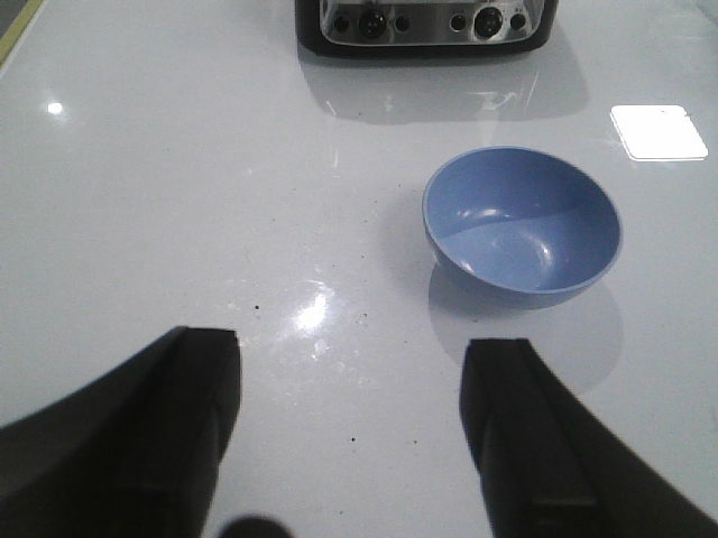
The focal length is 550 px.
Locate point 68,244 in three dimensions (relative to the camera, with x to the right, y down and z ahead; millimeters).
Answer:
(-226, 1, 430)

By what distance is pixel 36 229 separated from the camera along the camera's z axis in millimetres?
439

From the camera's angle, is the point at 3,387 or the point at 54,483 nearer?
the point at 54,483

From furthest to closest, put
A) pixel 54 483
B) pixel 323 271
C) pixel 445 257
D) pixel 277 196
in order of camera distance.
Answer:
1. pixel 277 196
2. pixel 323 271
3. pixel 445 257
4. pixel 54 483

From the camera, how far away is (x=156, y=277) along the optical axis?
0.411 m

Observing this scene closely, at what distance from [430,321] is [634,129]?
11.52 inches

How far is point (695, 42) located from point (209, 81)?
527 millimetres

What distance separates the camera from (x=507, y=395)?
93 millimetres

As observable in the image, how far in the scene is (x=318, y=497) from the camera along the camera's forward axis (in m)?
0.317

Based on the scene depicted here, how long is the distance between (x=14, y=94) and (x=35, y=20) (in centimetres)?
14.1

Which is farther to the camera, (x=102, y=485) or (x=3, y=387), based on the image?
(x=3, y=387)

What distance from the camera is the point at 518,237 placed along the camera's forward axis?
0.432 m

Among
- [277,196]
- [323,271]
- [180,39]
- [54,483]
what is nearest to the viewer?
[54,483]

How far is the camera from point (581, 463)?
0.256ft

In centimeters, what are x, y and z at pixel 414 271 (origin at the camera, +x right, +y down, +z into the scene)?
(4.1, 2.1, 41.6)

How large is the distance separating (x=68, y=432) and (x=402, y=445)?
0.285 meters

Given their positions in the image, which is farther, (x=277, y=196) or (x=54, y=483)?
(x=277, y=196)

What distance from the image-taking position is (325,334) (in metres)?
0.381

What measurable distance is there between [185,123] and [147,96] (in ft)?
0.197

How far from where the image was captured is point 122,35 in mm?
615

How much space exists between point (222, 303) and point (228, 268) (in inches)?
1.21

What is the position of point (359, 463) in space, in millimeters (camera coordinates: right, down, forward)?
(0, 131, 329)

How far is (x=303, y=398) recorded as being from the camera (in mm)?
353
